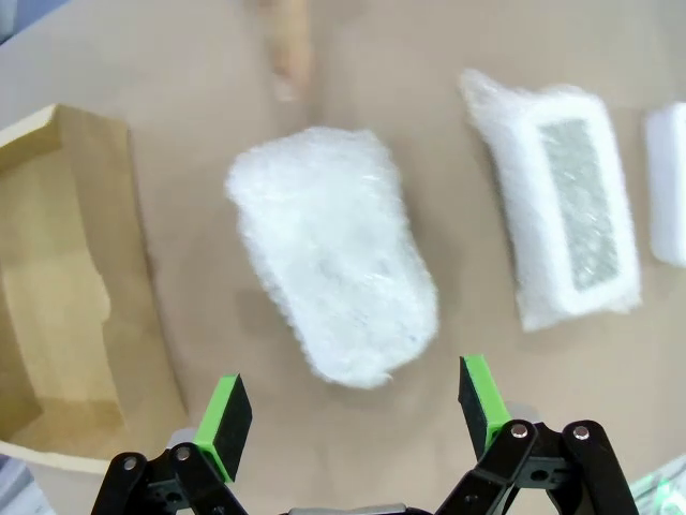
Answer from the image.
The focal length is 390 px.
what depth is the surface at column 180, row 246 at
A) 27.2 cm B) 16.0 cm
A)
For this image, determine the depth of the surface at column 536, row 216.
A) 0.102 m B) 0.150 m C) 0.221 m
C)
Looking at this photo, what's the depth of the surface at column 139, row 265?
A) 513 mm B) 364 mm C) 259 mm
C)
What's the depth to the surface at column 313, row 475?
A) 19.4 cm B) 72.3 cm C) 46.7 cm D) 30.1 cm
D)
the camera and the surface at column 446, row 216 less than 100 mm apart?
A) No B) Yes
A)
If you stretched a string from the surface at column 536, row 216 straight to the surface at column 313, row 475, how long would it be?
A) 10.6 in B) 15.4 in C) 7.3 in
A)
